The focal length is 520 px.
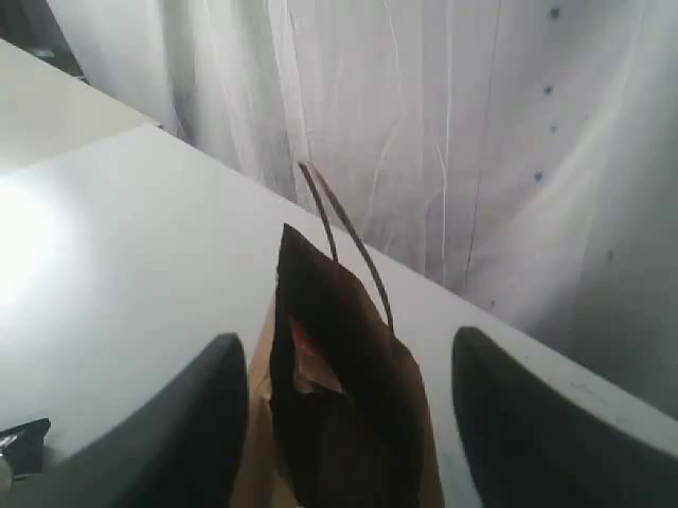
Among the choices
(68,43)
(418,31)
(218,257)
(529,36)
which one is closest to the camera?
(529,36)

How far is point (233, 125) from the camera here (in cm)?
107.8

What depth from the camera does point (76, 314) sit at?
672 mm

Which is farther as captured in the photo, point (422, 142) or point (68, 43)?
point (68, 43)

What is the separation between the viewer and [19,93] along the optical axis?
4.187 ft

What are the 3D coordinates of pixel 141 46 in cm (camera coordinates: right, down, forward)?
(-45.8, -43.6, 123.1)

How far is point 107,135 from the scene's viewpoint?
107.9cm

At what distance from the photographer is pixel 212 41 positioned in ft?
3.233

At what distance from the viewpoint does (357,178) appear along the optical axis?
0.842 m

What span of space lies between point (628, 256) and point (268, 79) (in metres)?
0.625

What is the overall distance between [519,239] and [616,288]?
0.393 ft

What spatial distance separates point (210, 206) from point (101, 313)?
10.08 inches

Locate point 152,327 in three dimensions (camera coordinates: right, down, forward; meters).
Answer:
(-0.230, 0.118, 0.651)

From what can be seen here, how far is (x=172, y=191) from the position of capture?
90.5 centimetres

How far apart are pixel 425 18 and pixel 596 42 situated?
7.93 inches

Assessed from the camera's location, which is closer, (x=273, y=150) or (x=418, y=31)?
(x=418, y=31)

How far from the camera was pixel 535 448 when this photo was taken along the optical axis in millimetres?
77
